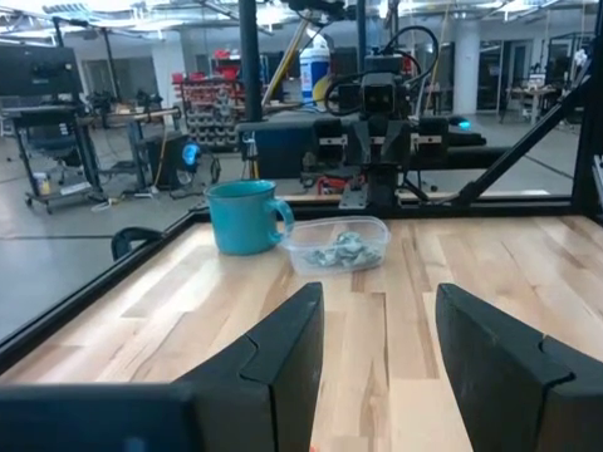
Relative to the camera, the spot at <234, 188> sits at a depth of 0.61m.
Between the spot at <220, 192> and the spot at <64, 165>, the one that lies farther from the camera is the spot at <64, 165>.
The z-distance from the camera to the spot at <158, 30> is 4.06m.
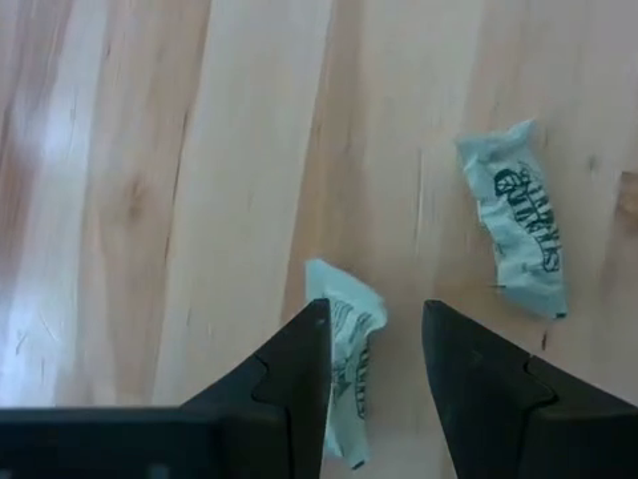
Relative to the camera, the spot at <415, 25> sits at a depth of 0.13m.
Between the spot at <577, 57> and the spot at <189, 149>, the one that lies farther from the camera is the spot at <189, 149>.
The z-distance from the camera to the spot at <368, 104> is 0.13m.
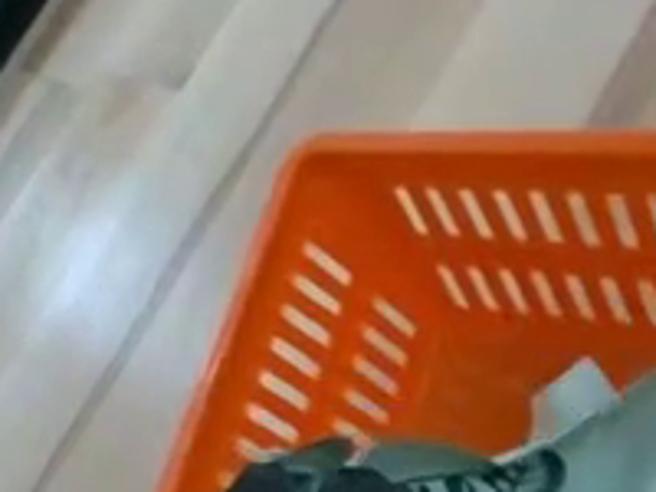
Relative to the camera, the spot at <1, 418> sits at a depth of 0.30m.
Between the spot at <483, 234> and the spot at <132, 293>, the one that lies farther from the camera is the spot at <132, 293>.
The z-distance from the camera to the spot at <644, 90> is 0.25m.
